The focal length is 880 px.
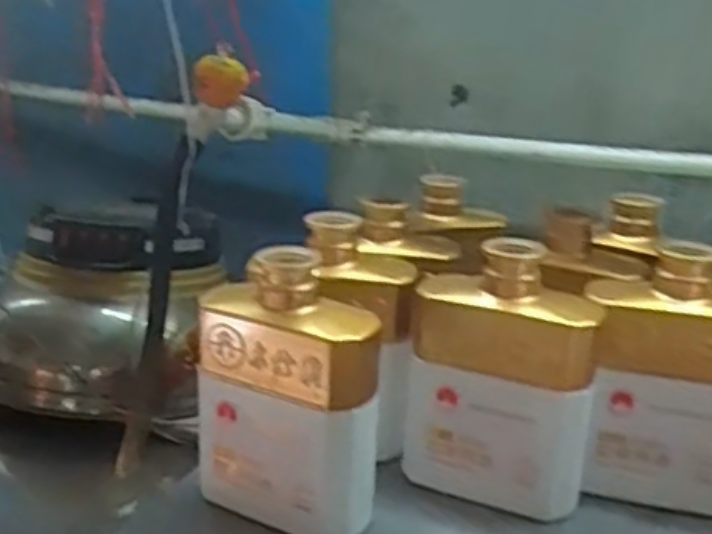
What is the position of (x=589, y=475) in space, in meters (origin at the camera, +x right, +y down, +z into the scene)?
(0.153, 0.137, 0.588)

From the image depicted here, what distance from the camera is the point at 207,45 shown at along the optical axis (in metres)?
0.706

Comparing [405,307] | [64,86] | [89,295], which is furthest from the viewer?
[64,86]

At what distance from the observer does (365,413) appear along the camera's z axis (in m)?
0.514

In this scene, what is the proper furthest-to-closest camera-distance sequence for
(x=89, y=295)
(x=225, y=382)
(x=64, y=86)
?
(x=64, y=86) > (x=89, y=295) > (x=225, y=382)

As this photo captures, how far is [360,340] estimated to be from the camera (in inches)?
19.48

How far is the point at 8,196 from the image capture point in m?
0.968

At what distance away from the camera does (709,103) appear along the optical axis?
0.937 meters

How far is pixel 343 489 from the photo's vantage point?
1.689ft

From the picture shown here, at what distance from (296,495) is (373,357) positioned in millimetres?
97

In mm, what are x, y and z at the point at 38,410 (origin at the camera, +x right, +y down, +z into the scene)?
(-328, 148, 894)

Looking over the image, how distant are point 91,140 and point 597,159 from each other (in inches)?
22.80

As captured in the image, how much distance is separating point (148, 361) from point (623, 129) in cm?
57.3

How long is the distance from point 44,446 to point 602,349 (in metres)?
0.582

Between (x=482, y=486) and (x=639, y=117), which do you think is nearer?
(x=482, y=486)

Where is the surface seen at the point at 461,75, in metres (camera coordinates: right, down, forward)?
(0.119, -0.216, 1.008)

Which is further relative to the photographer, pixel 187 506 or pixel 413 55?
pixel 413 55

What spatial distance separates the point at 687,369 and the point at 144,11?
0.478 metres

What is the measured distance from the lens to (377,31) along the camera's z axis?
3.228 ft

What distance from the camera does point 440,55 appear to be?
999mm

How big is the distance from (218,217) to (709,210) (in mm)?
521

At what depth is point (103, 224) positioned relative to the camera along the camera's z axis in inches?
33.45
